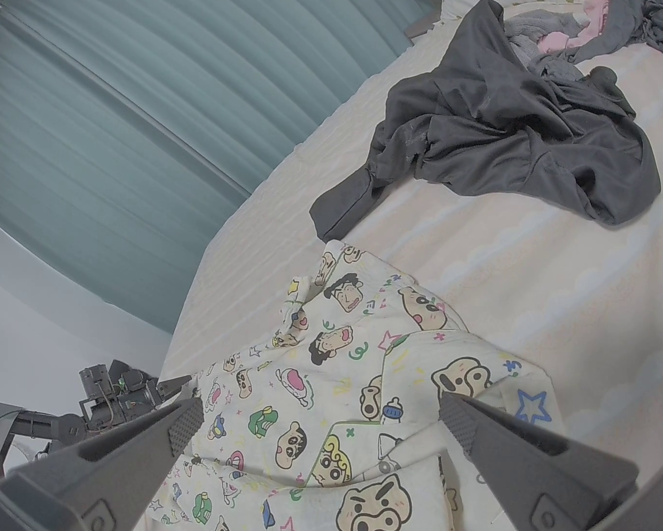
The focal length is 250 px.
Q: depth of pixel (228, 313) relative to pixel (503, 131), how much more
In millimetres, please.
A: 351 mm
Q: What is the distance between the camera and pixel (307, 429), in millimetres?
A: 223 mm
Q: What is the direct line distance between pixel (228, 313) and pixel (331, 95), in millimetres?
A: 1258 mm
Q: What depth does the camera see pixel (331, 95) at, in millimetres?
A: 1225 mm
